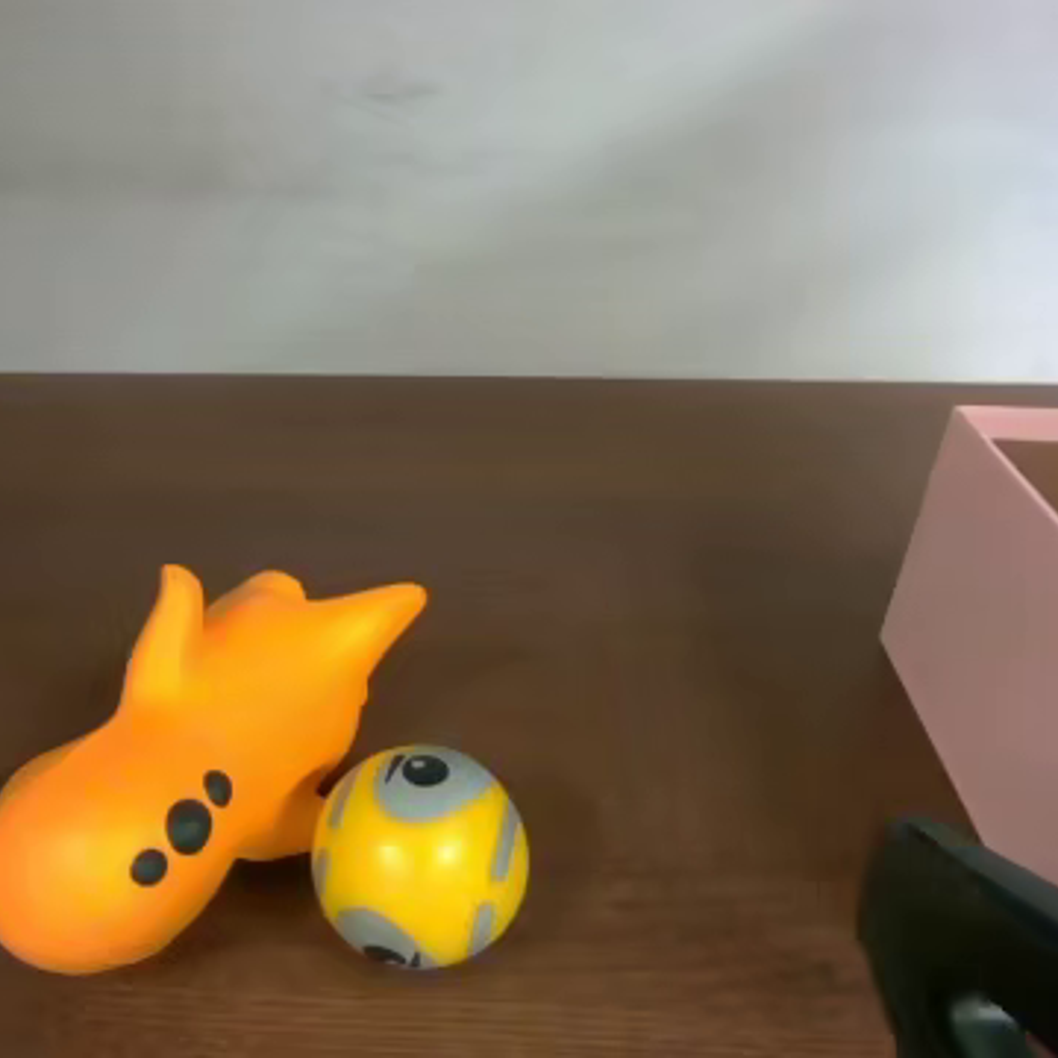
Would you need to subtract from the orange toy's x-coordinate to reach the centre's x?
[A] no
[B] yes
[A]

If the orange toy and the yellow ball traded places, would the orange toy then be on the right or left of the yellow ball in the photo?
[A] left
[B] right
[B]

